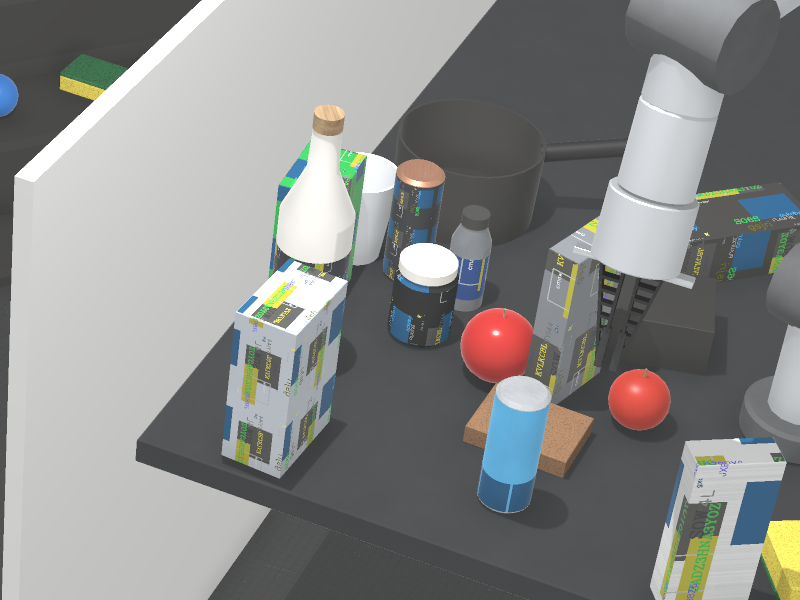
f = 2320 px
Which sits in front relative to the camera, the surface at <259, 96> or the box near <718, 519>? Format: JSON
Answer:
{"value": "box near <718, 519>"}
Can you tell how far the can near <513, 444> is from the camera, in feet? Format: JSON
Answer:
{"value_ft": 7.2}
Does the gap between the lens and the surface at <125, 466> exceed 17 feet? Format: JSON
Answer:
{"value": false}
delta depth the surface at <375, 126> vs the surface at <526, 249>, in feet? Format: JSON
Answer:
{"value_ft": 1.8}
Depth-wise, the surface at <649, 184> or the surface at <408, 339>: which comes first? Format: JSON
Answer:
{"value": "surface at <649, 184>"}
